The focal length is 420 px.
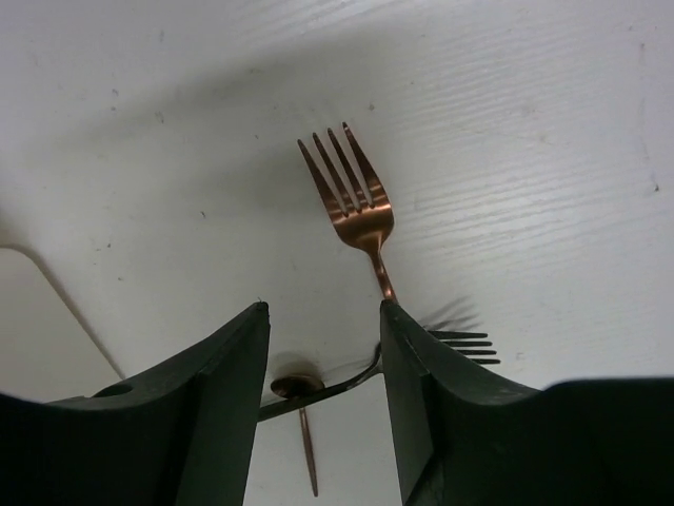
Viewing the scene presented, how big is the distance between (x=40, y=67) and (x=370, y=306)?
16.9 centimetres

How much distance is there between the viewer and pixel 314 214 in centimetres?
18.4

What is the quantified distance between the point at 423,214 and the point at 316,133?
5.7 centimetres

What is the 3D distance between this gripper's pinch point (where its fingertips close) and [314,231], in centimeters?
4.9

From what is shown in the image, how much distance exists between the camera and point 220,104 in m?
0.16

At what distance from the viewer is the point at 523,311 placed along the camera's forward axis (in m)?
0.20

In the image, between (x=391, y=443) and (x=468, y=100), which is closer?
(x=468, y=100)

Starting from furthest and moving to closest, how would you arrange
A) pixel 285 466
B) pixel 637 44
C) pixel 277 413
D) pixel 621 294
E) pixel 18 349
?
pixel 285 466 > pixel 277 413 > pixel 621 294 > pixel 18 349 > pixel 637 44

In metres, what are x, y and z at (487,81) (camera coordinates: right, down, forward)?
(0.055, -0.065, 0.154)

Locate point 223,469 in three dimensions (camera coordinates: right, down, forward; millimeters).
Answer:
(-25, 47, 91)

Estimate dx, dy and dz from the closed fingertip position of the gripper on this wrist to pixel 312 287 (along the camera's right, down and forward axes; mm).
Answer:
(-8, -4, 53)

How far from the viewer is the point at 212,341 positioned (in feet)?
0.34

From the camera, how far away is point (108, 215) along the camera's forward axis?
0.617 feet

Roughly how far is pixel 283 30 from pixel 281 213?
0.07 metres

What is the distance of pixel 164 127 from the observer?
0.550ft

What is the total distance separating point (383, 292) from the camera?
0.653ft

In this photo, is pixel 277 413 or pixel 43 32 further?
pixel 277 413

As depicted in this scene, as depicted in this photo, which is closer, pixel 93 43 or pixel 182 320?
pixel 93 43

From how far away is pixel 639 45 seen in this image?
0.15 m

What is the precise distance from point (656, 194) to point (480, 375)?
0.15m

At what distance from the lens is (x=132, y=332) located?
22.1 centimetres

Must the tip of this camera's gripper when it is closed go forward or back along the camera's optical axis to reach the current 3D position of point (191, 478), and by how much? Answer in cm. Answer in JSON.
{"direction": "back", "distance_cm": 7.7}

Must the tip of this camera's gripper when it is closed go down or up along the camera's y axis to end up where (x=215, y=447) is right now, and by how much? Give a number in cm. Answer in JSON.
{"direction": "down", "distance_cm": 2.0}

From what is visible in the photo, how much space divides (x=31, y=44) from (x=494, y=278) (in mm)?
213

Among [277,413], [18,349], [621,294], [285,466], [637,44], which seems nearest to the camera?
[637,44]

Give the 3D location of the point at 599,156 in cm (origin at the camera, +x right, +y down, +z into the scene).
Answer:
(10.5, -4.0, 16.6)

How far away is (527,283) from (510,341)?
0.115 ft
